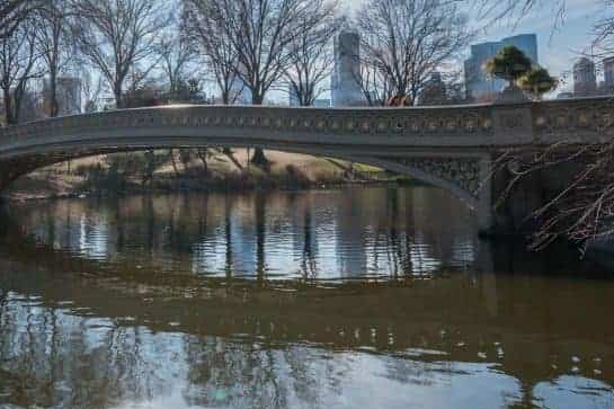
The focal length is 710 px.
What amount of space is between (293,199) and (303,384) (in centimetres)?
2636

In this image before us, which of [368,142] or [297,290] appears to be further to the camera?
[368,142]

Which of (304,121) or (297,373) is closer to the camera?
(297,373)

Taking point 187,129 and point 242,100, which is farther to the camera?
point 242,100

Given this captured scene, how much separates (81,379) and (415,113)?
1004 cm

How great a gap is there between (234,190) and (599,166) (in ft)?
116

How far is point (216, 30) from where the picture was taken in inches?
1557

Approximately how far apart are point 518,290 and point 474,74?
3071 cm

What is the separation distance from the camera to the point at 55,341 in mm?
6253

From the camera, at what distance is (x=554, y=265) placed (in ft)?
38.4

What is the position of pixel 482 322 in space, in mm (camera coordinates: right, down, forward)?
(1787, 1223, 7571)

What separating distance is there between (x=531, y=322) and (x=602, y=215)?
3901 mm

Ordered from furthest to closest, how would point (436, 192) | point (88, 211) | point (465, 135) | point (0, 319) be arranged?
1. point (436, 192)
2. point (88, 211)
3. point (465, 135)
4. point (0, 319)

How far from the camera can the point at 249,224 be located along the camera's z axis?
19636mm

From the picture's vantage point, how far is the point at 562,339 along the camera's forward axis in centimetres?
678

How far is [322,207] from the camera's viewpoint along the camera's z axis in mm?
25931

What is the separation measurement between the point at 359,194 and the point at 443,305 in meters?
27.2

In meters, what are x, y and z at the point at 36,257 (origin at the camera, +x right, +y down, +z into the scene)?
(-4.97, 0.97, 12.53)

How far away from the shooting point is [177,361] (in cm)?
580

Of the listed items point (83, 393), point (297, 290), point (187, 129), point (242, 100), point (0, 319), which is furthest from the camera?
point (242, 100)

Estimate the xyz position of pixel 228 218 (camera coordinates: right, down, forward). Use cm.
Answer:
(-250, 43, 2220)

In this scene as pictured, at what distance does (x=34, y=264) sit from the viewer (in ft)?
38.1

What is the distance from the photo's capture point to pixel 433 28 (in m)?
41.7
